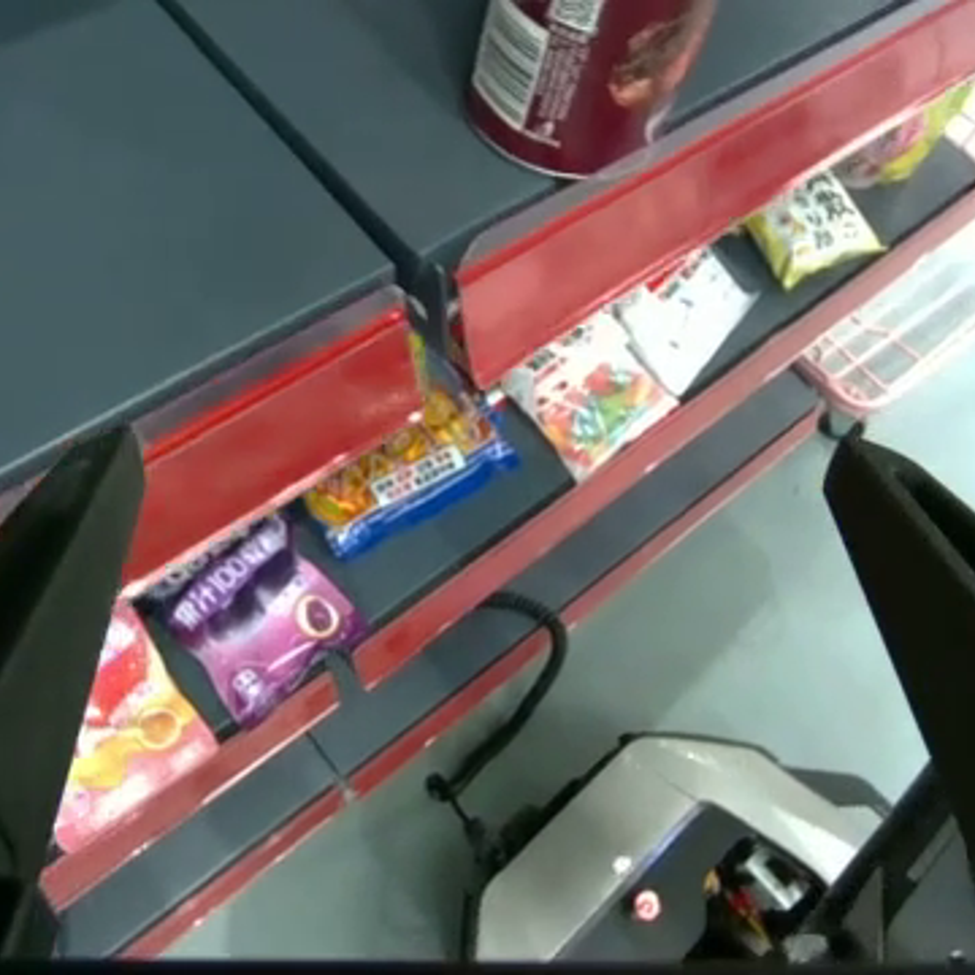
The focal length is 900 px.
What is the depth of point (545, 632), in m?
1.116
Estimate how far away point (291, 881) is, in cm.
101.8
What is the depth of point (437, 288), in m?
0.262
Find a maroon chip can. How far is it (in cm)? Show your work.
Position in the image: (583, 63)
Edge pixels: (469, 89), (678, 89)
Span in the image = 678 - 469 = 209 px
True span ~ 6.2 cm
Distance = focal length * true span / span in the image = 900 * 6.2 / 209 = 26.7 cm
